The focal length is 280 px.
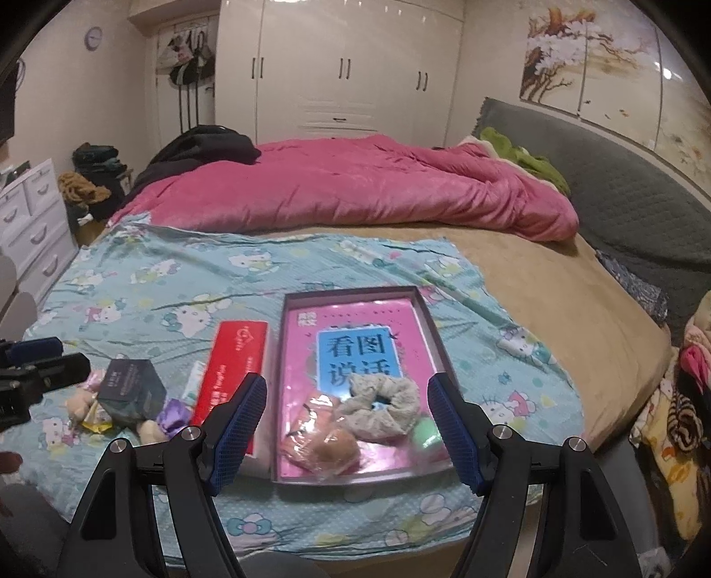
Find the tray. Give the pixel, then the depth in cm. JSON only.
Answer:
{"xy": [429, 325], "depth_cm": 41.1}

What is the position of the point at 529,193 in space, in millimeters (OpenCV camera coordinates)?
(653, -368, 848)

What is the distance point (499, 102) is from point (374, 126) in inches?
50.24

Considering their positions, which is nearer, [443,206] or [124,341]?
[124,341]

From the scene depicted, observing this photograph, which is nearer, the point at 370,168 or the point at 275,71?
the point at 370,168

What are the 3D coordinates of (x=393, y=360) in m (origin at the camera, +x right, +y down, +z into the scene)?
(0.055, 0.101, 0.383)

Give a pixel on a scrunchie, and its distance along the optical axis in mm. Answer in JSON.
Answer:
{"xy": [383, 411], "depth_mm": 293}

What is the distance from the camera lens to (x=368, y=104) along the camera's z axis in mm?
2277

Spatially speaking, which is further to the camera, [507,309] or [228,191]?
[228,191]

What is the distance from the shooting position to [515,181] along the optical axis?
2.828ft

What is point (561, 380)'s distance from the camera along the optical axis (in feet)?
1.209

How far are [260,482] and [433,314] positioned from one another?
1.242 ft

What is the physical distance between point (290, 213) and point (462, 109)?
8.812 feet

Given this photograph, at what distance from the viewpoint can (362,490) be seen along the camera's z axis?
0.244m

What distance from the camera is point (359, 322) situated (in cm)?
44.0

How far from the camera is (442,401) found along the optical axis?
9.9 centimetres

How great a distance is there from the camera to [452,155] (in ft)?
4.280

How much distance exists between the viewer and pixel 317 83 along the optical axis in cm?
202.9

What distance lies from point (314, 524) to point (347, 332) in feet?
0.925
